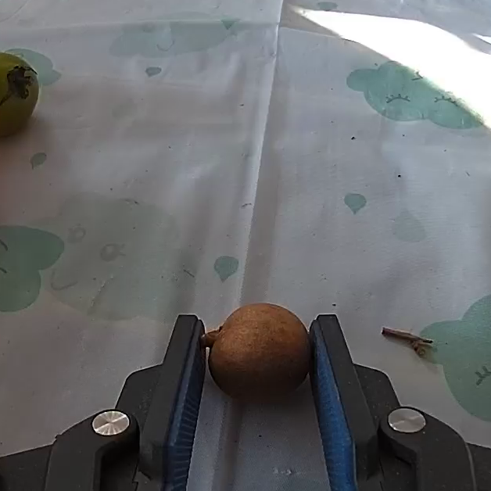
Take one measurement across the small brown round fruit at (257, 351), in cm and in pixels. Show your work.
Actual span: about 2.4 cm
Edges: (251, 303), (265, 402)
Apparent span = sqrt((265 - 251)^2 + (402 - 303)^2) = 100 px
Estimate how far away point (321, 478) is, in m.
0.104
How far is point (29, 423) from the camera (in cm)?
11.2
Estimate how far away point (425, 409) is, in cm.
11.4
